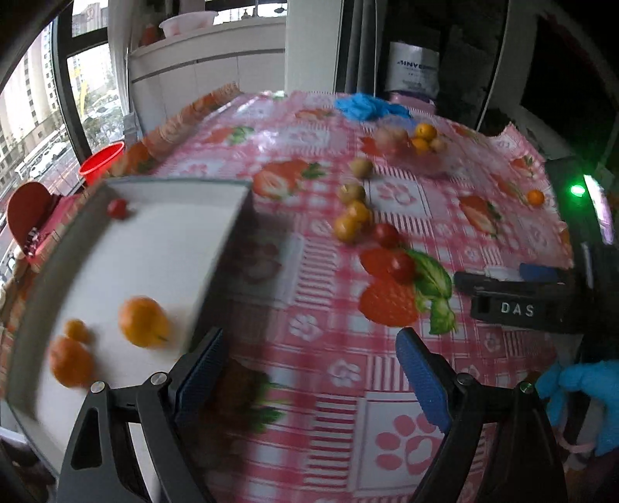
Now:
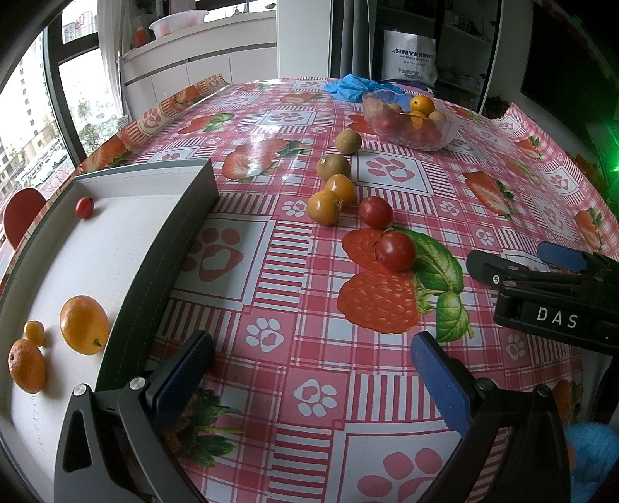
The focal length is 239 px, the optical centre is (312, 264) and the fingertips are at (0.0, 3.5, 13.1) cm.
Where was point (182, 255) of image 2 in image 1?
[229, 263]
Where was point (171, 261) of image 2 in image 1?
[222, 269]
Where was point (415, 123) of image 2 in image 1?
[419, 150]
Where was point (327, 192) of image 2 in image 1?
[348, 218]
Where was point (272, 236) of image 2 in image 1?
[304, 251]
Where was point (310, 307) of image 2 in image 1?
[338, 307]
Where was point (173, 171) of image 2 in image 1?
[213, 187]
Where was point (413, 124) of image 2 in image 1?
[417, 151]
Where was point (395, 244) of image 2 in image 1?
[400, 262]
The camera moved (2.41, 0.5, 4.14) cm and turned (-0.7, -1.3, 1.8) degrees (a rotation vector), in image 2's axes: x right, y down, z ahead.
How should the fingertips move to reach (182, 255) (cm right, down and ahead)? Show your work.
In image 1: (229, 263)
Lens distortion: too large to triangulate
Estimated depth ≈ 13.7 cm
Right of the camera ≈ -8.3 cm
Down from the camera ≈ -0.6 cm
From the fingertips = (right, down, depth) − fingertips = (-8.3, -0.6, 13.7) − (0.0, 3.5, 13.1) = (-8.3, -4.1, 0.6) cm
Between the fingers? no
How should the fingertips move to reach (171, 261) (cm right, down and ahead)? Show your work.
In image 1: (222, 269)
Lens distortion: too large to triangulate
Estimated depth ≈ 12.4 cm
Right of the camera ≈ -8.3 cm
Down from the camera ≈ -0.2 cm
From the fingertips = (right, down, depth) − fingertips = (-8.3, -0.2, 12.4) − (0.0, 3.5, 13.1) = (-8.3, -3.7, -0.7) cm
Between the fingers? no
